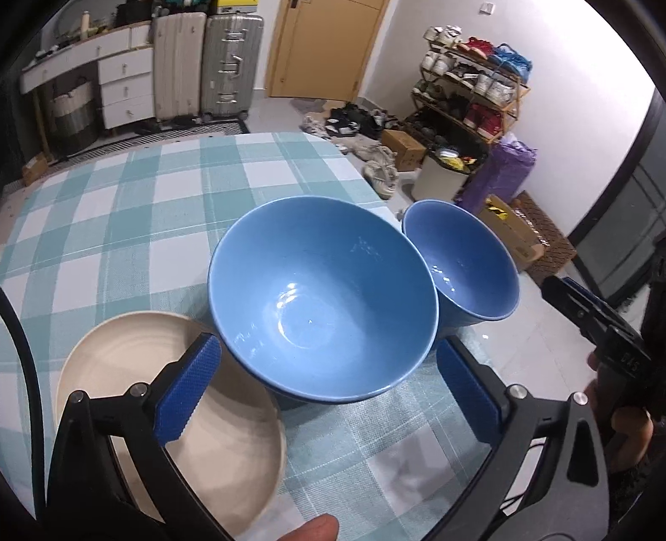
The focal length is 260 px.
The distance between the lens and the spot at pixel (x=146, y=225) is thirty-two centimetres.
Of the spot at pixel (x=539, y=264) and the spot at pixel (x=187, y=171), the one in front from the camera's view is the spot at pixel (x=187, y=171).
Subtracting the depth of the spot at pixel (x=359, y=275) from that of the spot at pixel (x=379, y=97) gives two hundred five centimetres.
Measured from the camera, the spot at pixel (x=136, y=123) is one hundred twenty-nine centimetres away.
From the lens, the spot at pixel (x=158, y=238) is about thirty-one centimetres away.
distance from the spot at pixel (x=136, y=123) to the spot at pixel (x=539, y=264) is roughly three hundred eight centimetres
